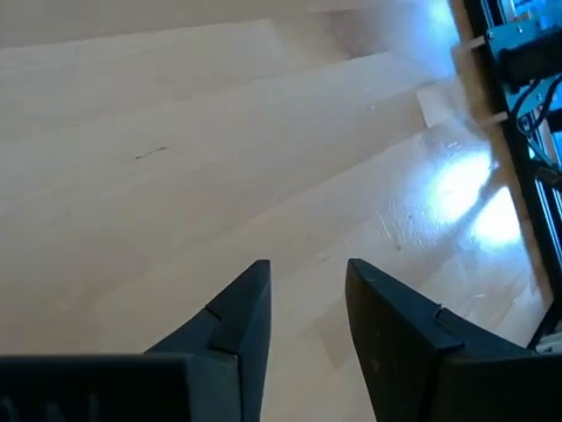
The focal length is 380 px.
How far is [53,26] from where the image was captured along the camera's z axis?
0.686 ft

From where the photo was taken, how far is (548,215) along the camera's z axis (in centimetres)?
56.8

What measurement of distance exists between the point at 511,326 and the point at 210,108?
0.477 meters

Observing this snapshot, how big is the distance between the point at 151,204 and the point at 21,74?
9.7 centimetres

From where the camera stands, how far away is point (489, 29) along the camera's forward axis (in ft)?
1.708

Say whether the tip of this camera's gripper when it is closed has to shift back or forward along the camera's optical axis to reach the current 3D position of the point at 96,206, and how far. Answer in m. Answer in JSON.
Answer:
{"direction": "forward", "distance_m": 0.103}

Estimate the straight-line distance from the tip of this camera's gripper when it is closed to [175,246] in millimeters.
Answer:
148

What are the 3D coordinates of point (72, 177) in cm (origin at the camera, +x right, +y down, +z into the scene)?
(-11.6, -1.9, 20.7)

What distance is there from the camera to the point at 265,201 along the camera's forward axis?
28.5 centimetres

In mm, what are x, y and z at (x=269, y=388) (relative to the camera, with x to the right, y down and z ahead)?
(-8, 126, 268)

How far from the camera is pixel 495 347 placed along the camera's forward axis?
6.4 cm

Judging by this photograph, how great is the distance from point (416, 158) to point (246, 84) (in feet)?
0.708

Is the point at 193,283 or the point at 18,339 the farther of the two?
the point at 193,283

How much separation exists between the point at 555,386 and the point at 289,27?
333 mm

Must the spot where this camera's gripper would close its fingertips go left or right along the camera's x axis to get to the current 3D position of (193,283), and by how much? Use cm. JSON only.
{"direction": "left", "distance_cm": 6.3}

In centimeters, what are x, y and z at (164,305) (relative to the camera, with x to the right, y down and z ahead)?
(-7.1, 5.8, 22.9)

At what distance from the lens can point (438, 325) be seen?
6.9 centimetres

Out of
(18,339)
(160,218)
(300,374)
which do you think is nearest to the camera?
(18,339)

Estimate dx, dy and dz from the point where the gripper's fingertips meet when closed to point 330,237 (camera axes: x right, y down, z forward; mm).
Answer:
(35, 2, 212)

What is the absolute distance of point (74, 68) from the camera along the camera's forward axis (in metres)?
0.214

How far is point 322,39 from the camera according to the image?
1.129 feet

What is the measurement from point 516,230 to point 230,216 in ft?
1.516

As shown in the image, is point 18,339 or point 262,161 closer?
point 18,339

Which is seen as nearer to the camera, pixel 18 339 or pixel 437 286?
pixel 18 339

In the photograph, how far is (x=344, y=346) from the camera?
0.316 meters

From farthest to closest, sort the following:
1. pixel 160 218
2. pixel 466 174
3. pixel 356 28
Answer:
pixel 466 174, pixel 356 28, pixel 160 218

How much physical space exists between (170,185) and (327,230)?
0.139 metres
